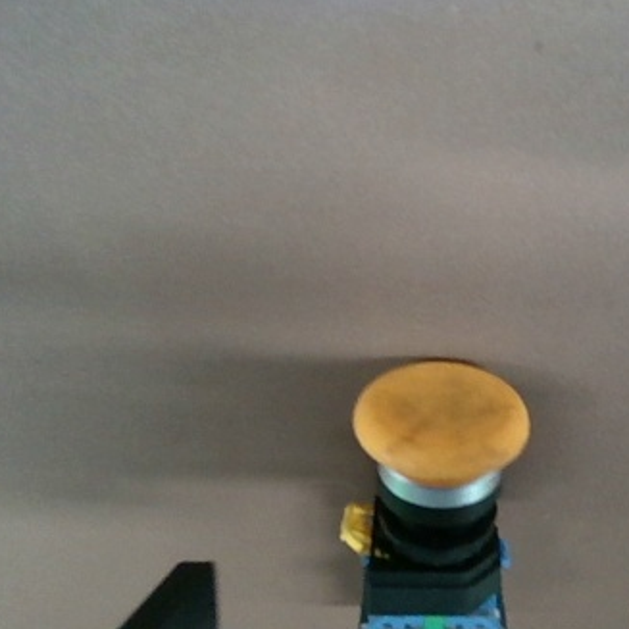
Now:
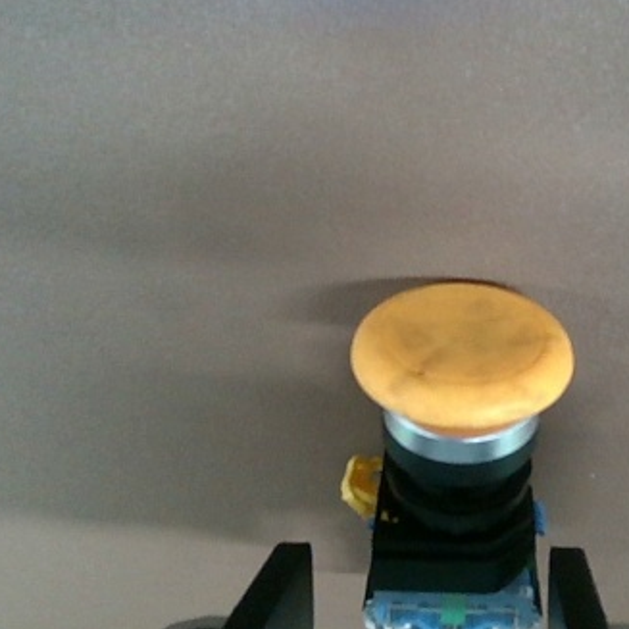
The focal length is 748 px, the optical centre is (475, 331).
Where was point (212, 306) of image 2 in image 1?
[233, 373]
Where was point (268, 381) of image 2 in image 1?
[278, 433]
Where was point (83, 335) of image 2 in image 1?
[123, 399]
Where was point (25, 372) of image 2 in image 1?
[71, 430]
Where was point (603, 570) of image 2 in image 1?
[562, 586]
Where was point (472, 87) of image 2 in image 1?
[445, 199]
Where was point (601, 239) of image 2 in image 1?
[549, 313]
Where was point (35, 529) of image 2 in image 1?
[69, 568]
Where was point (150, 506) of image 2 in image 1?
[172, 543]
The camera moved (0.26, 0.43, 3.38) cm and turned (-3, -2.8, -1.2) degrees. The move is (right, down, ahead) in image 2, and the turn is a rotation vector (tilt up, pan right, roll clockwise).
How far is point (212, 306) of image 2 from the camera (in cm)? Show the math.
Same point in image 1: (233, 373)
Lens distortion: small
With the camera's turn undone = (233, 373) rotated by (3, 2.8, 1.2) degrees = (273, 329)
Disparity in x = 273 − 212 = 61 px
Pixels from centre = 273 − 475 = -202 px
Depth = (focal length × move right − pixels from centre × move ahead) / disparity = (748 × 0.26 − (-202) × 3.38) / 61 = (194.48 − (-682.76)) / 61 = 877.24 / 61 = 14.4 cm
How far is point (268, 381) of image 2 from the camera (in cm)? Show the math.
Same point in image 1: (278, 433)
Lens distortion: small
With the camera's turn undone = (278, 433) rotated by (3, 2.8, 1.2) degrees = (316, 389)
Disparity in x = 316 − 268 = 48 px
Pixels from centre = 316 − 475 = -159 px
Depth = (focal length × move right − pixels from centre × move ahead) / disparity = (748 × 0.26 − (-159) × 3.38) / 48 = (194.48 − (-537.42)) / 48 = 731.9 / 48 = 15.2 cm
